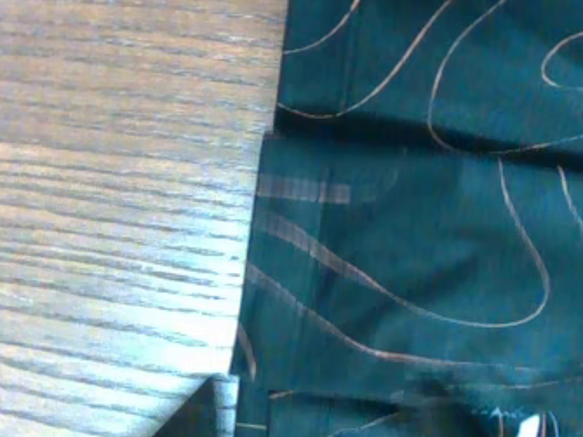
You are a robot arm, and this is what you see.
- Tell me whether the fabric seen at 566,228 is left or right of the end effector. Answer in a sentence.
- I'd say right.
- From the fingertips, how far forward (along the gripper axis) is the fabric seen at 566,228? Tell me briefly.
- Around 7.3 centimeters to go.
